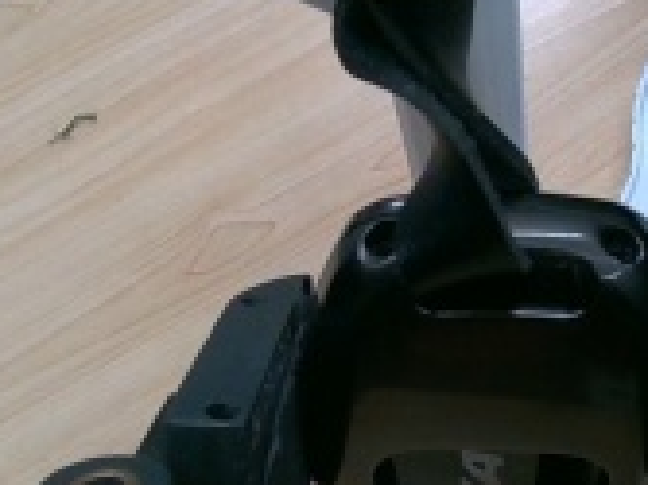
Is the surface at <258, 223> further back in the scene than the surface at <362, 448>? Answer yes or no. Yes.
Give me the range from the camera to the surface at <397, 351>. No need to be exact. 9 cm.
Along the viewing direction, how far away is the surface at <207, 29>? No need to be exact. 34 cm.
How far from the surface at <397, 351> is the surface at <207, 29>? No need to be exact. 27 cm.
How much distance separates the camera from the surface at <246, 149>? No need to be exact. 30 cm.
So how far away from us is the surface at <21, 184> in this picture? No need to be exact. 31 cm.
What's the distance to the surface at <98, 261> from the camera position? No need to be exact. 28 cm.
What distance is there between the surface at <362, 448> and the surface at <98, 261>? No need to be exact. 20 cm.
